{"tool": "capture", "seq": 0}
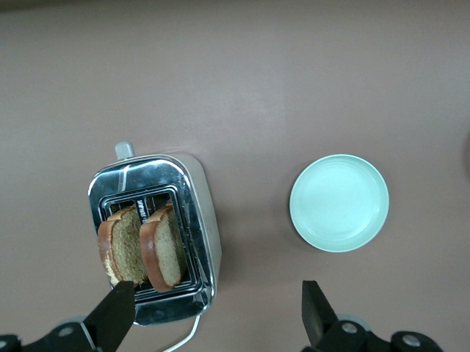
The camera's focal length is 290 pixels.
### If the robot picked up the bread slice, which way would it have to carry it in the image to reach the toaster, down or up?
Up.

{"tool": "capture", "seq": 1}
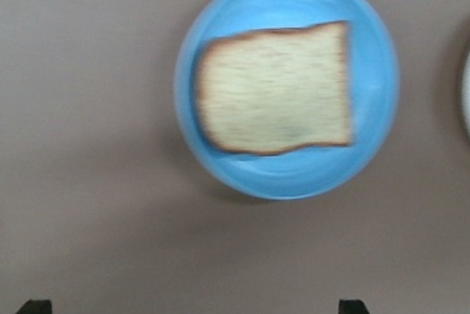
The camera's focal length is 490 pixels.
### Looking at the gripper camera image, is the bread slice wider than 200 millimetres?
No.

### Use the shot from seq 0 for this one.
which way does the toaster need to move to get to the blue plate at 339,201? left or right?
Right.

